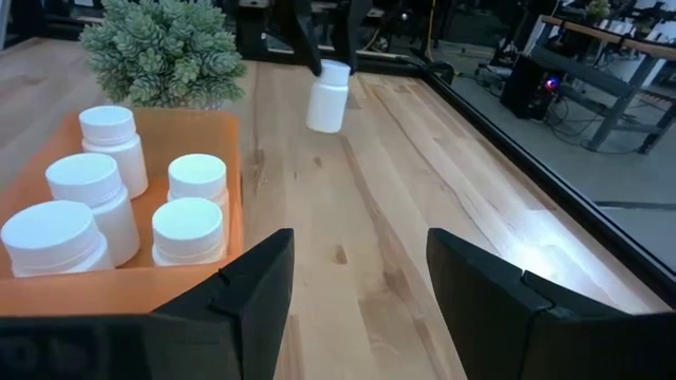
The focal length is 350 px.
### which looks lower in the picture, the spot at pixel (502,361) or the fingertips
the spot at pixel (502,361)

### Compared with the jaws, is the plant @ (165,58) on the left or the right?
left

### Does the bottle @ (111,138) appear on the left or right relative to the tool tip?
left

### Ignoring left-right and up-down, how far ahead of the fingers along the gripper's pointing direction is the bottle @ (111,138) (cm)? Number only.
16.0

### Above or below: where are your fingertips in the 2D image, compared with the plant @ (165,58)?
below

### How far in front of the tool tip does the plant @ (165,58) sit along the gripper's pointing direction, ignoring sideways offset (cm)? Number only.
24.0

